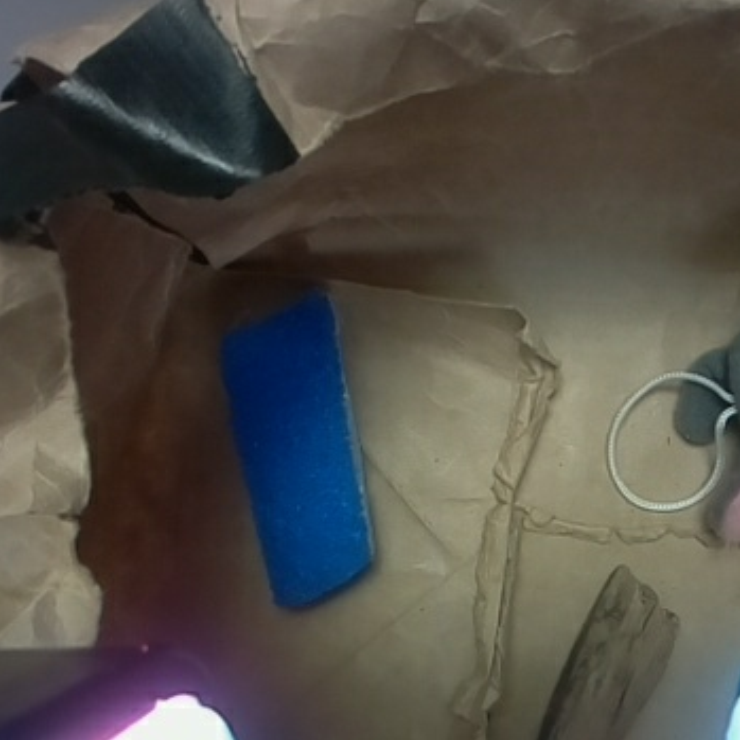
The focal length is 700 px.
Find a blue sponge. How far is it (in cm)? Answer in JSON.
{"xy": [297, 442], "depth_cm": 17.2}
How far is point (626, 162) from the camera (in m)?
0.16
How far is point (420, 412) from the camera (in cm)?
18.8
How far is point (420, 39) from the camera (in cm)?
8.9
